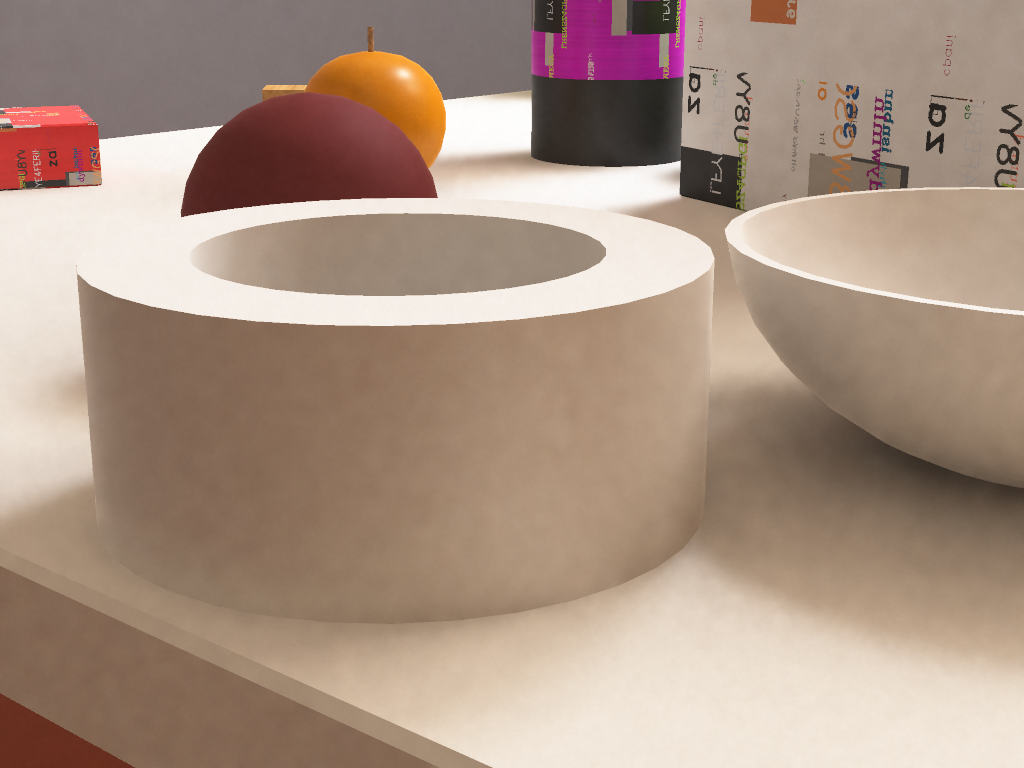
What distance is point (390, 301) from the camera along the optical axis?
9.38 inches

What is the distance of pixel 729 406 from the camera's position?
347 millimetres

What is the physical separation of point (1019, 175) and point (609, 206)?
0.178m

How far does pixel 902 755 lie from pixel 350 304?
0.105 metres

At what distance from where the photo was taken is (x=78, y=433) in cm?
32.8

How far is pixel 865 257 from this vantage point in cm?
36.7

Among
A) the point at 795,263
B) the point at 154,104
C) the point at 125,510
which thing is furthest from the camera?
the point at 154,104

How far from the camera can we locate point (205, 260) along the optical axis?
0.286m

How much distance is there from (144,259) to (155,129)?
375.1 cm

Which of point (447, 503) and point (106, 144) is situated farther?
point (106, 144)

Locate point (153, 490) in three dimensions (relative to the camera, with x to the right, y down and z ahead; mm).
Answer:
(-58, 17, 245)

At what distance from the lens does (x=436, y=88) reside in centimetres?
63.2

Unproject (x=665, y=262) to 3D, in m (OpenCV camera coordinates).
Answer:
(0.027, -0.021, 0.267)

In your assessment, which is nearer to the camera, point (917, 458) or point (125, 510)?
point (125, 510)

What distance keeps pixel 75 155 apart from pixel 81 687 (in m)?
0.434

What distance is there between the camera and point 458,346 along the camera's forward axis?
0.740 feet

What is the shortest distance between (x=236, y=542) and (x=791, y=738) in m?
0.091

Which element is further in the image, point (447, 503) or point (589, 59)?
point (589, 59)

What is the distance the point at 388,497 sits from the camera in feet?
0.757

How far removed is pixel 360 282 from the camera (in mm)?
317

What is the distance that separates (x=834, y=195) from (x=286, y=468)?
0.183 metres

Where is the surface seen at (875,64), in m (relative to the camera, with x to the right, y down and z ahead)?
(0.125, -0.110, 0.521)

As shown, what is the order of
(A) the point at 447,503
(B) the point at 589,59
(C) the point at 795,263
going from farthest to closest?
(B) the point at 589,59 > (C) the point at 795,263 > (A) the point at 447,503
